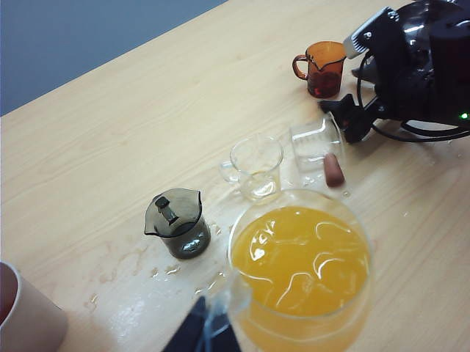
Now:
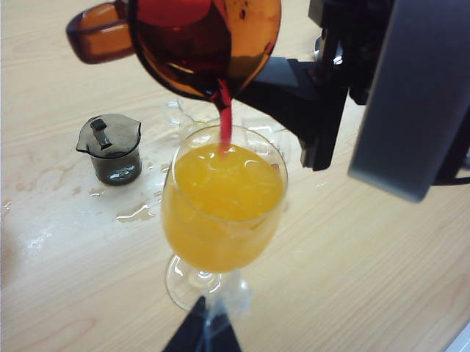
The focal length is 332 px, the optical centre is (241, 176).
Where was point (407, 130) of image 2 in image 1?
moved
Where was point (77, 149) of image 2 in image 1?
[145, 233]
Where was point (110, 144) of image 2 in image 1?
[177, 217]
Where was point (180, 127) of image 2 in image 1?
[239, 184]
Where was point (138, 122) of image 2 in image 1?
[197, 192]
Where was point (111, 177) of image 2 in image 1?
[184, 249]
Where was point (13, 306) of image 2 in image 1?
out of view
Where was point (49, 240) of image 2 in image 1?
[136, 329]
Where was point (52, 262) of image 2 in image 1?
out of view
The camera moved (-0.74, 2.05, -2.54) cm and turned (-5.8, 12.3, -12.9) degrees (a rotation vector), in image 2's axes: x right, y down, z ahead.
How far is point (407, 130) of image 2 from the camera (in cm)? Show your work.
Match in image 1: it moved, so can't triangulate
Depth ≈ 8.6 cm
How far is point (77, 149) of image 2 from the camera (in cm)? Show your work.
Match in image 1: (145, 233)
Lens distortion: small
Corrected for the turn = (145, 233) rotated by (5.8, -12.3, 12.9) degrees = (55, 170)
Parallax in x = 55 − 77 = -22 px
Pixels from centre = 55 − 241 = -186 px
Depth = (focal length × move right − pixels from centre × move ahead) / parallax = (332 × (-0.74) − (-186) × (-2.54)) / (-22) = (-245.68 − 472.44) / (-22) = -718.12 / (-22) = 32.6 cm
